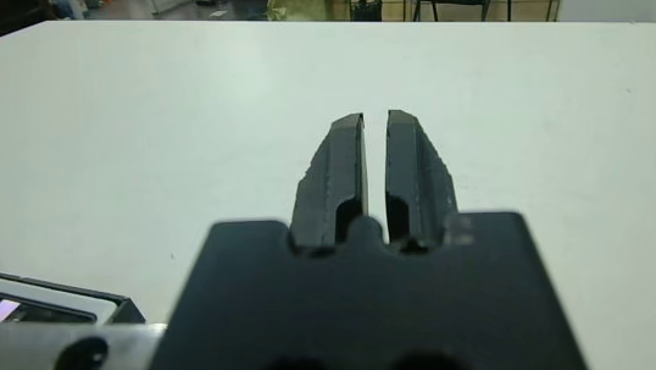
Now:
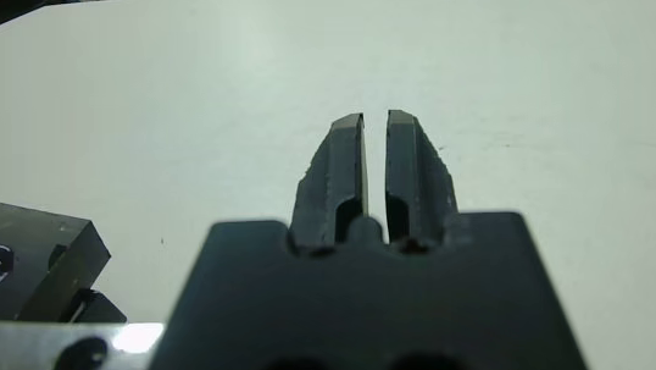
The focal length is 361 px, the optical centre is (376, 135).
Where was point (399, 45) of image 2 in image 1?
[383, 90]
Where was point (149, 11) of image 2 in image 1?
[150, 35]
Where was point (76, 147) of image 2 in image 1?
[83, 167]
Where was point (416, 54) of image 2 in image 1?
[398, 99]
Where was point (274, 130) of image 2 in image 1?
[268, 163]
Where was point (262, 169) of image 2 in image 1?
[256, 199]
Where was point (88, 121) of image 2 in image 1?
[94, 143]
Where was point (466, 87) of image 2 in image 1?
[438, 134]
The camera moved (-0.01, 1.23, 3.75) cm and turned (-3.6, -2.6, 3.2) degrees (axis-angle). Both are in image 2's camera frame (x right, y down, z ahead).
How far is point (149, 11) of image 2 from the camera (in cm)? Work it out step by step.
In image 1: (150, 35)
Lens distortion: small
With the camera's turn undone = (150, 35) rotated by (3.6, 2.6, -3.2) degrees = (163, 26)
Parallax in y = 26 - 11 = 15 px
Pixels from centre = 26 - 135 = -109 px
Depth = (focal length * move down - pixels from centre * move ahead) / parallax = (361 * 1.23 - (-109) * 3.75) / 15 = (444.03 - (-408.75)) / 15 = 852.78 / 15 = 56.9 cm
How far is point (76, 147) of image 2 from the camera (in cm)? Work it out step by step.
In image 1: (83, 167)
Lens distortion: small
With the camera's turn undone = (83, 167) rotated by (3.6, 2.6, -3.2) degrees = (112, 159)
Parallax in x = 112 - 76 = 36 px
Pixels from centre = 112 - 376 = -264 px
Depth = (focal length * move right - pixels from centre * move ahead) / parallax = (361 * (-0.01) - (-264) * 3.75) / 36 = (-3.61 - (-990)) / 36 = 986.39 / 36 = 27.4 cm
